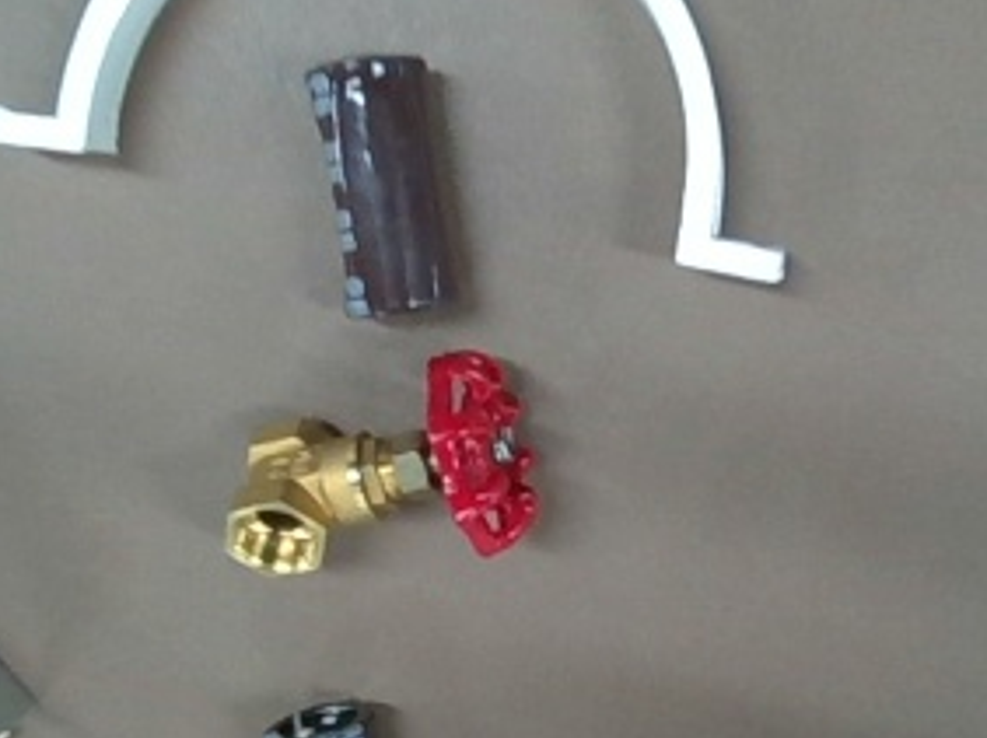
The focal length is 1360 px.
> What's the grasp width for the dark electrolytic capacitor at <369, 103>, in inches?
1.0
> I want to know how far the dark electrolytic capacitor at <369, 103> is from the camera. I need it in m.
0.324
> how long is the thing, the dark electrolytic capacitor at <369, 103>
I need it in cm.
6.2
